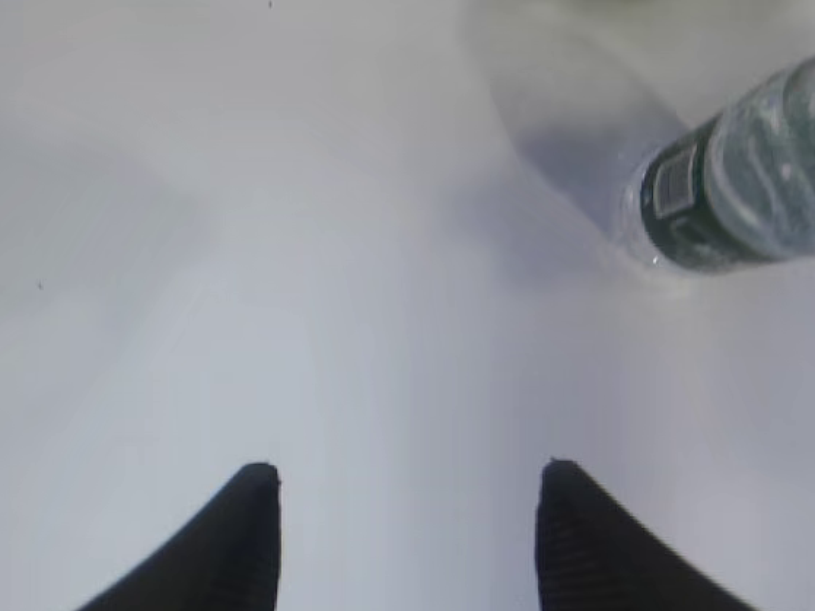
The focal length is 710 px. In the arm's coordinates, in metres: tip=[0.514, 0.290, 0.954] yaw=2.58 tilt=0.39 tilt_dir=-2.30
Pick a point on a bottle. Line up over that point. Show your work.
Bottle: pixel (761, 187)
Where the gripper would land: (373, 405)
Offset right in the picture ≈ 0.110 m
Offset up in the picture ≈ 0.074 m
Picture right, in the arm's axes = (cos(yaw), sin(yaw)) = (cos(2.58), sin(2.58)) = (-0.846, 0.533)
Picture up, in the arm's axes = (-sin(yaw), cos(yaw)) = (-0.533, -0.846)
Move = offset right · picture right + offset up · picture up = 0.110 · (-0.846, 0.533) + 0.074 · (-0.533, -0.846) = (-0.133, -0.004) m
Target = tip + move = (0.514, 0.290) + (-0.133, -0.004) = (0.381, 0.286) m
Distance to move = √((-0.133)² + (-0.004)²) = 0.133 m
Lined up already (within 0.02 m)? 0.133 ≥ 0.02, so no
